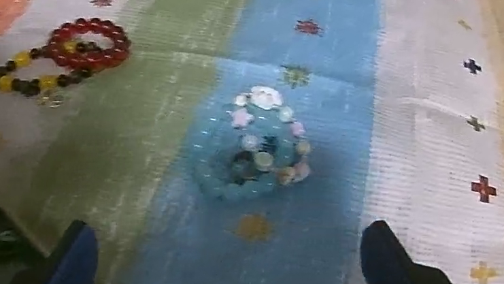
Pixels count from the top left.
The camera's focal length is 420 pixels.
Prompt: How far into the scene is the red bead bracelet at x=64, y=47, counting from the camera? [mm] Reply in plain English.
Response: Seen from the camera, the red bead bracelet at x=64, y=47 lies at a depth of 330 mm.

